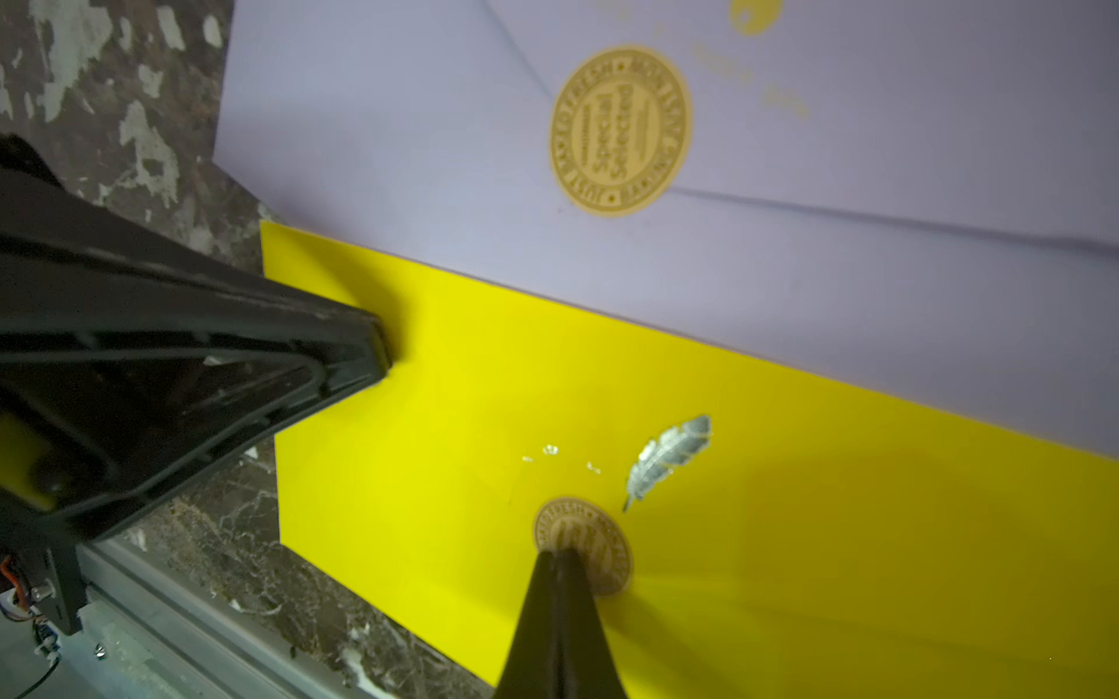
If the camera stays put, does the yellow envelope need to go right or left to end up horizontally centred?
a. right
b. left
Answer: b.
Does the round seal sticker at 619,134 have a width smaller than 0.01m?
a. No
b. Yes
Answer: a.
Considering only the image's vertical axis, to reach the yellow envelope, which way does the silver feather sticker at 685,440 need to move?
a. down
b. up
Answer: a.
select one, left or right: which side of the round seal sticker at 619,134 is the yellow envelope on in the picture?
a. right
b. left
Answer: a.
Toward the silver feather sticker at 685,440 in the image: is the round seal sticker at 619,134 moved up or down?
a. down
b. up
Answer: a.
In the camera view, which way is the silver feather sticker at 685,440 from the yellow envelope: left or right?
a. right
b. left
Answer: b.
